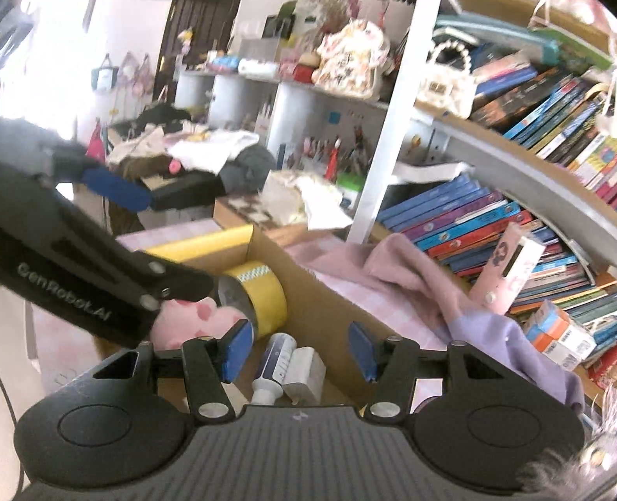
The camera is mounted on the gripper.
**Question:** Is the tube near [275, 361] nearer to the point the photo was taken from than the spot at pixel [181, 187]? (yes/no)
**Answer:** Yes.

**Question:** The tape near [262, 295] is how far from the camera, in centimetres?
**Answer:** 30.5 cm.

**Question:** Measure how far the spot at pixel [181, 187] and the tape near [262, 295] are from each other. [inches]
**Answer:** 17.4 in.

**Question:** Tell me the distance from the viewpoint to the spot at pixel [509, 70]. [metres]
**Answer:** 0.359 m.

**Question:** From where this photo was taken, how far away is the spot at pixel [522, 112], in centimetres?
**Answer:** 38.5 cm.

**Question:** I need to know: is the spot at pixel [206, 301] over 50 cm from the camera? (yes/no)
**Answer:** No.

